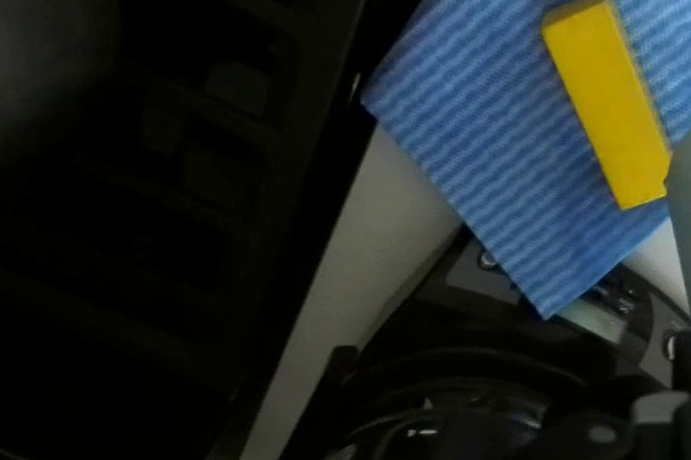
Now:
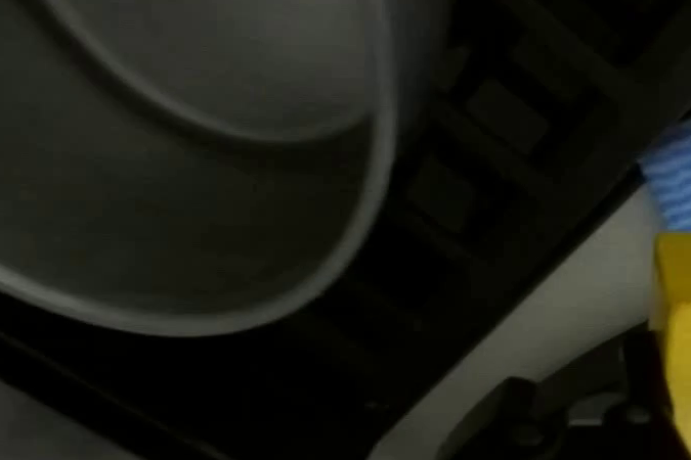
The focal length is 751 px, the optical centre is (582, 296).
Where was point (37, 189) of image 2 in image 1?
out of view
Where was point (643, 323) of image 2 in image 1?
[441, 262]
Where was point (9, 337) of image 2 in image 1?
out of view
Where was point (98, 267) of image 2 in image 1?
out of view
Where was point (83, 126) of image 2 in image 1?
out of view
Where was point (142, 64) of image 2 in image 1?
out of view
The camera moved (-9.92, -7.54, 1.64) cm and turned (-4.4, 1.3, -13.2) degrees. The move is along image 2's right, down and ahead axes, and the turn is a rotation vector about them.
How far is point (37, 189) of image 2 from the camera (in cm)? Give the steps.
In image 1: out of view, so can't triangulate
Estimated depth ≈ 25.2 cm
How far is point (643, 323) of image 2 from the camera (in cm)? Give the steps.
In image 1: (441, 262)
Lens distortion: small
Without the rotation = (441, 262) rotated by (4.4, -1.3, 13.2) degrees = (441, 170)
Disparity in x = 441 - 643 = -202 px
Pixels from centre = 441 - 582 = -141 px
Depth = (focal length * move right - pixels from centre * move ahead) / disparity = (751 * (-9.92) - (-141) * 1.64) / (-202) = (-7449.92 - (-231.24)) / (-202) = -7218.68 / (-202) = 35.7 cm
